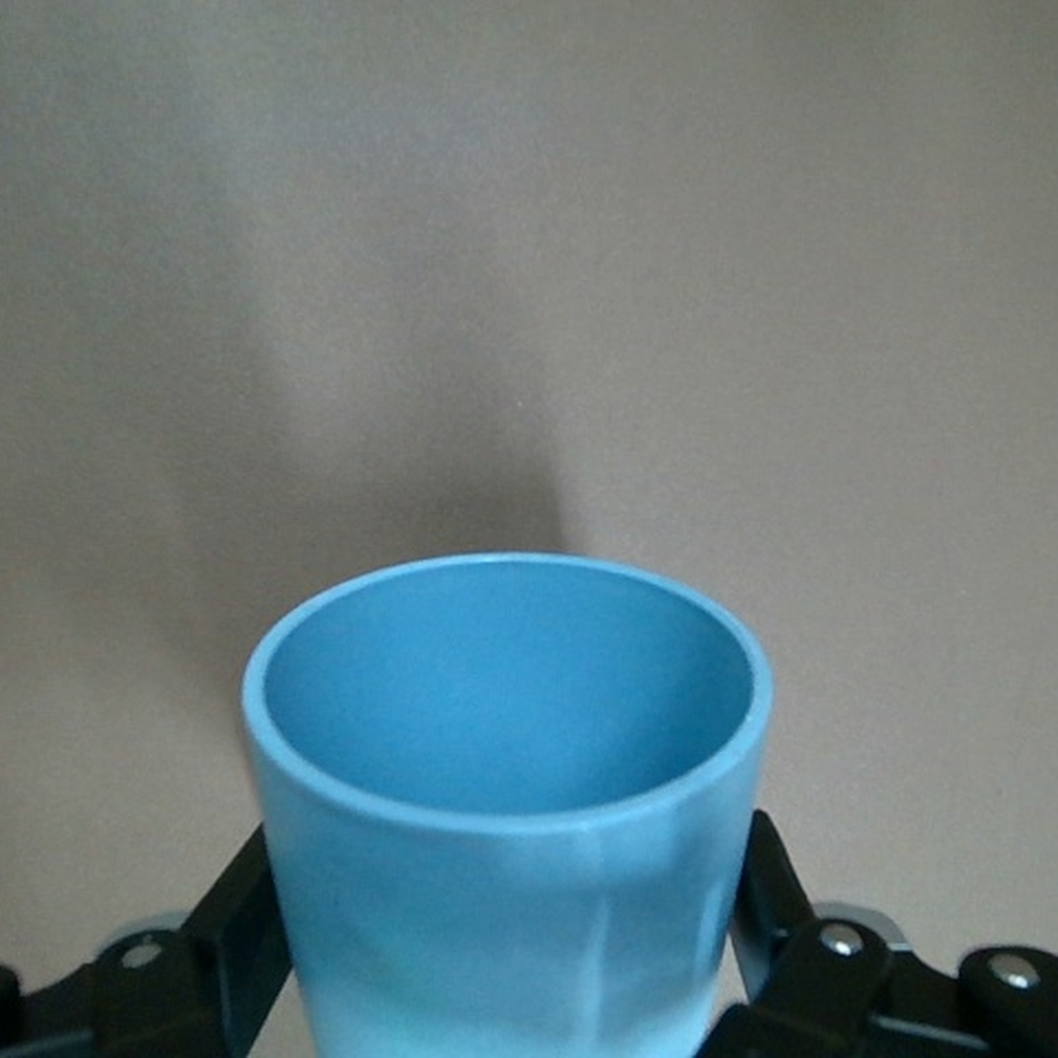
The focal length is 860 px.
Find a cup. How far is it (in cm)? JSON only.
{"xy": [508, 748], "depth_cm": 17.0}
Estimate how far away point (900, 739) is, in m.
0.221
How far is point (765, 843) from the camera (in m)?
0.139
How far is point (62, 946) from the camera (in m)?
0.185
